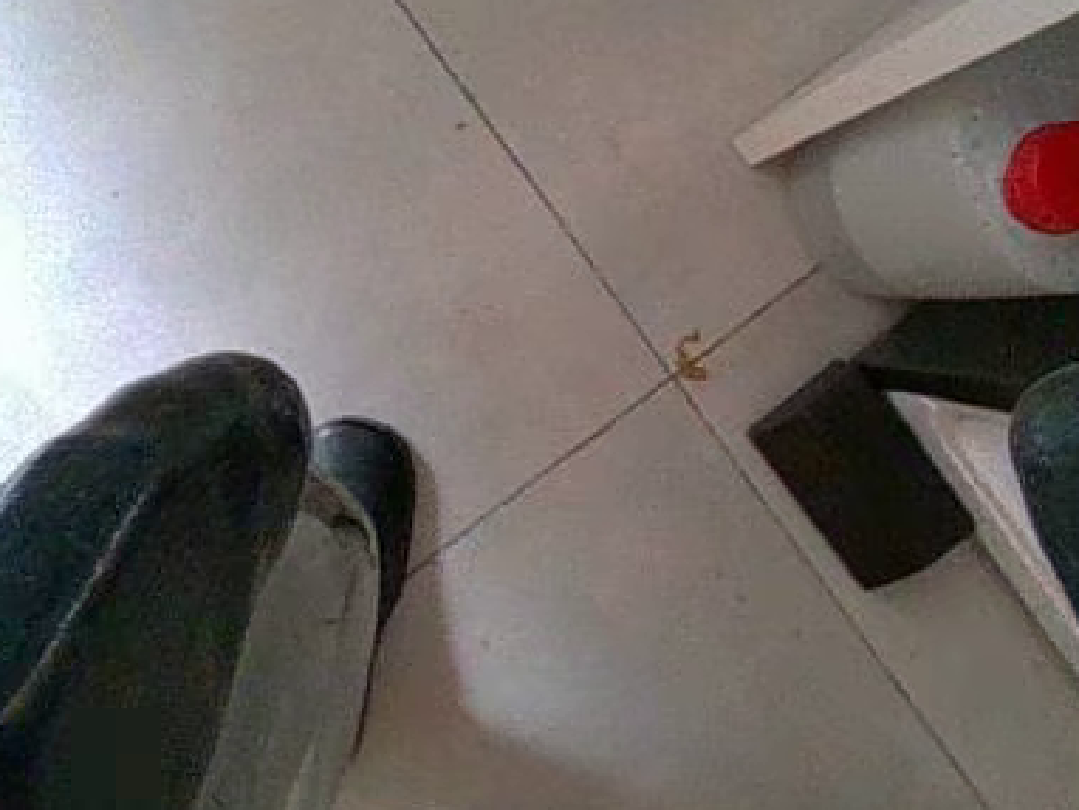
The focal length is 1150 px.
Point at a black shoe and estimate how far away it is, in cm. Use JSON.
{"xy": [357, 455], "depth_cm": 62.8}
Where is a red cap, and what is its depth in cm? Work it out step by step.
Location: (1066, 182)
Opposite edges: (1069, 122), (1069, 232)
Span in the image = 232 − 122 = 110 px
True span ≈ 4.5 cm
Depth = focal length × true span ÷ span in the image = 1150 × 4.5 ÷ 110 = 47.0 cm
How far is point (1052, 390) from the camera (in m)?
0.096
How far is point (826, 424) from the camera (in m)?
0.653
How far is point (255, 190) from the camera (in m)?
0.644
